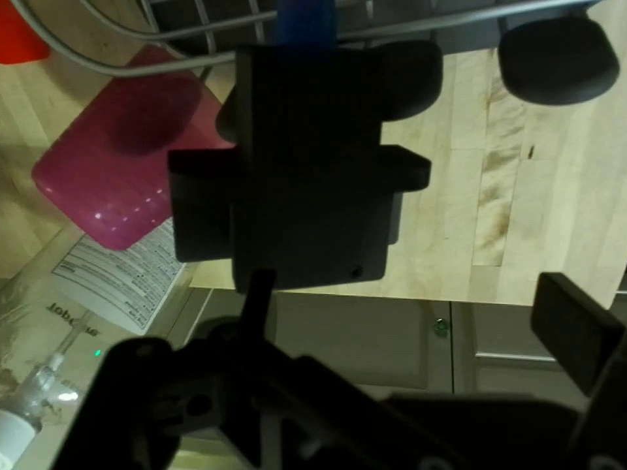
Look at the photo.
Do you think pixel (x=361, y=362) or the black block at (x=309, y=222) is closer to the camera?
Options: the black block at (x=309, y=222) | pixel (x=361, y=362)
the black block at (x=309, y=222)
Which lies at the greater depth: pixel (x=230, y=286) or pixel (x=339, y=228)?
Options: pixel (x=230, y=286) | pixel (x=339, y=228)
pixel (x=230, y=286)
Work out how far pixel (x=200, y=222) is from the camera's viewpoint.
Options: 19.8 inches | 7.2 inches | 32.8 inches | 11.9 inches
7.2 inches
depth of pixel (x=447, y=57)
Options: 22.1 inches | 6.4 inches | 11.9 inches | 3.5 inches
11.9 inches
Estimate how far from the lens pixel (x=204, y=441) is.
Options: 29.2 inches | 52.5 inches | 16.3 inches
29.2 inches
Need depth of pixel (x=179, y=241) from the camera.
Options: 12.2 inches | 7.4 inches
7.4 inches
Quick check: how far is the black block at (x=309, y=222) from pixel (x=361, y=362)?
Options: 28.0 inches | 13.1 inches
28.0 inches
Straight-line distance, pixel (x=204, y=441) to pixel (x=179, y=241)?
Options: 25.6 inches | 42.5 inches | 15.4 inches | 70.4 inches
25.6 inches
